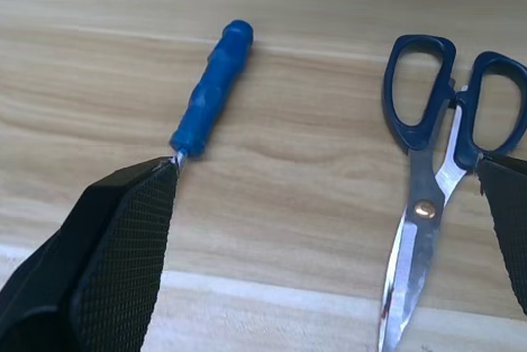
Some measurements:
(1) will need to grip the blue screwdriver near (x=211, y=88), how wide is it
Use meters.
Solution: Close to 0.019 meters.
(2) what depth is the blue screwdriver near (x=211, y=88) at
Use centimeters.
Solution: Roughly 25.6 centimeters.
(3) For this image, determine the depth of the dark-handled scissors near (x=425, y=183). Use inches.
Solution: Close to 9.2 inches.
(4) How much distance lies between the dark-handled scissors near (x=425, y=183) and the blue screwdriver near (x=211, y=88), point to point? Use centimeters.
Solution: Straight line: 13.0 centimeters.
